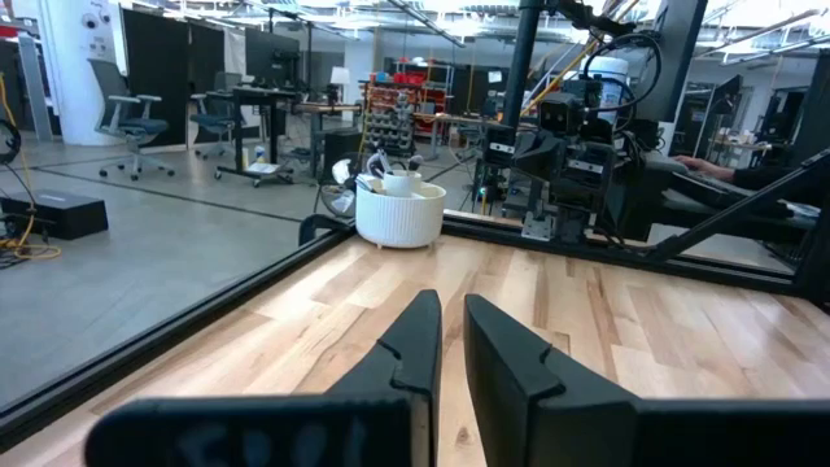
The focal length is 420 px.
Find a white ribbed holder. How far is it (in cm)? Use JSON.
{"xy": [398, 221], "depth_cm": 49.9}
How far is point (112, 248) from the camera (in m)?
2.087
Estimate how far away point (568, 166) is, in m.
0.529
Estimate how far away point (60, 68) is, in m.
3.519
